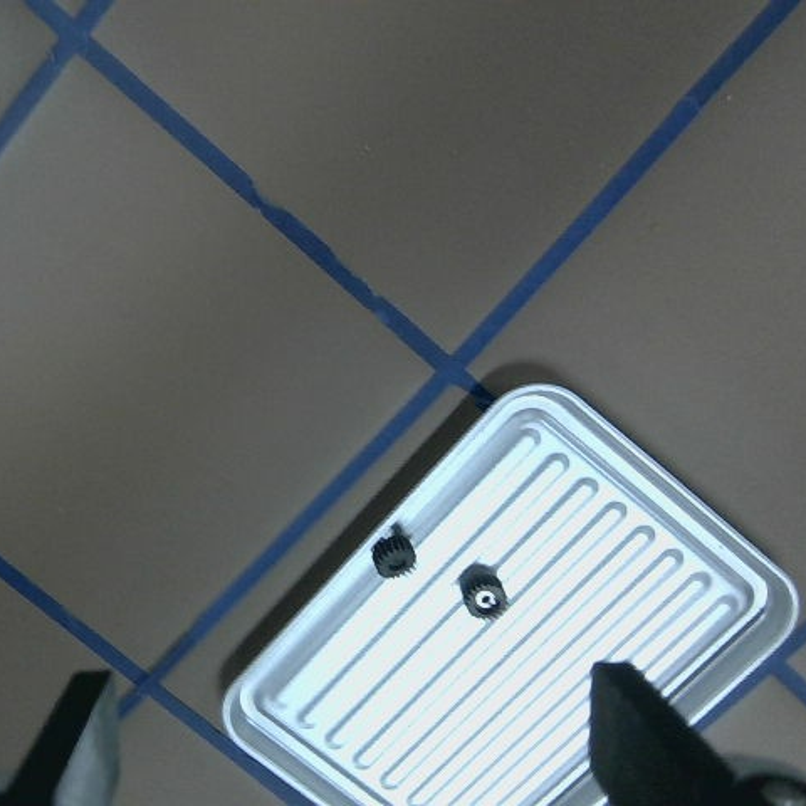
1. Lateral alignment with the plain gear located at <392, 553>: which direction should the gripper move?
Right
2. Which way — right or left — should the gripper move to back off from the tray located at <625, 570>?
Left
3. In image coordinates, is the bearing gear located at <482, 591> located right or left of the tray located at <625, 570>?
Left
